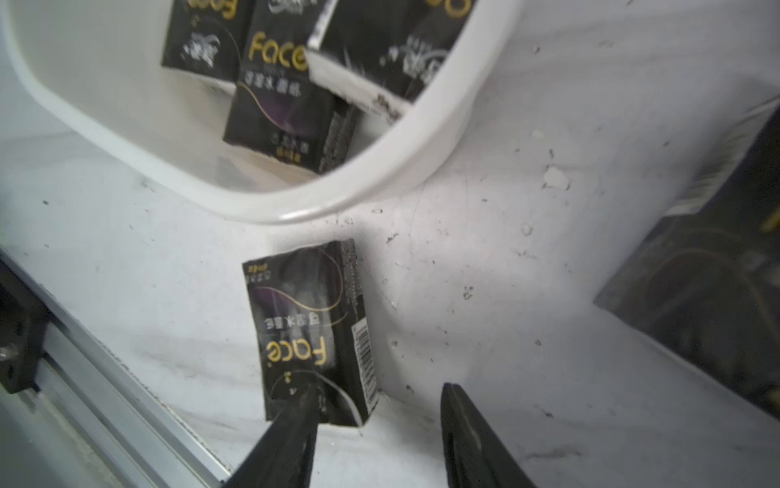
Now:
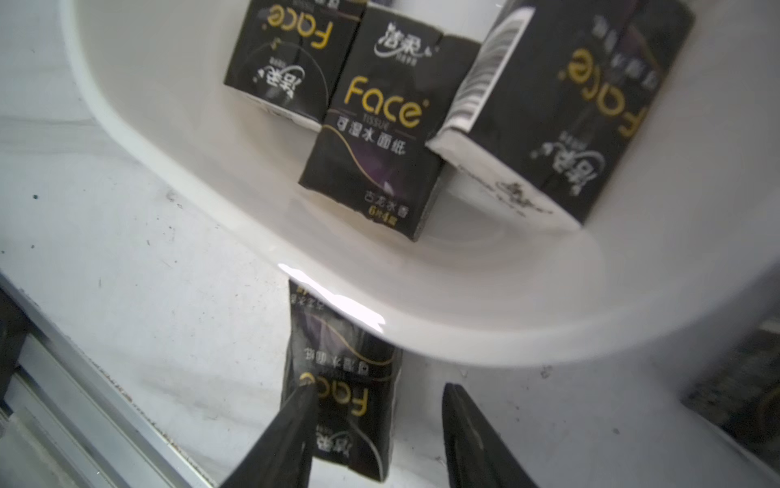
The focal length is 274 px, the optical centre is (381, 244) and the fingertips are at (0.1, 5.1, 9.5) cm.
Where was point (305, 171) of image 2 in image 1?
[227, 129]
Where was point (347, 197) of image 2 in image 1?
[260, 145]
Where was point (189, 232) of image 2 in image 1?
[161, 211]
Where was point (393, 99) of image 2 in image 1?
[285, 47]
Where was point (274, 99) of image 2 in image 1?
[198, 70]
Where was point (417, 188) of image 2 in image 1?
[315, 124]
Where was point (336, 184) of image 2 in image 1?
[250, 134]
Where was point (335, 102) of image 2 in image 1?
[242, 61]
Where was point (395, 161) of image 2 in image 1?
[293, 103]
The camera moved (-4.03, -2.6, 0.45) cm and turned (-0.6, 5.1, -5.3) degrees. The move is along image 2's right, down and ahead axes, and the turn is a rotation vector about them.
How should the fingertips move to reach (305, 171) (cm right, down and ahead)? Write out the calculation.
In image 1: (227, 129)
Lens distortion: small
Corrected for the turn = (227, 129) rotated by (0.6, -5.1, 5.3) degrees = (205, 103)
Disparity in x = 205 - 305 = -100 px
Pixels from centre = 205 - 381 = -176 px
Depth = (focal length * move right - pixels from centre * move ahead) / disparity = (274 * (-4.03) - (-176) * 0.45) / (-100) = (-1104.22 - (-79.2)) / (-100) = -1025.02 / (-100) = 10.3 cm
Right of the camera ~ -2.8 cm
Down from the camera ~ -2.5 cm
From the fingertips = (right, down, depth) - fingertips = (-2.8, -2.5, 10.3) - (0.1, 5.1, 9.5) = (-2.9, -7.6, 0.8) cm
Is that point where the fingertips would close? no
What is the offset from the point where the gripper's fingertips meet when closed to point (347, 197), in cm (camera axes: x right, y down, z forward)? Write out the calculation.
In image 1: (260, 145)
Lens distortion: small
Corrected for the turn = (260, 145) rotated by (0.6, -5.1, 5.3) degrees = (240, 125)
Disparity in x = 240 - 347 = -107 px
Pixels from centre = 240 - 381 = -141 px
Depth = (focal length * move right - pixels from centre * move ahead) / disparity = (274 * (-4.03) - (-141) * 0.45) / (-107) = (-1104.22 - (-63.45)) / (-107) = -1040.77 / (-107) = 9.7 cm
Right of the camera ~ -1.2 cm
Down from the camera ~ -1.5 cm
From the fingertips = (right, down, depth) - fingertips = (-1.2, -1.5, 9.7) - (0.1, 5.1, 9.5) = (-1.3, -6.6, 0.2) cm
Is that point where the fingertips would close? no
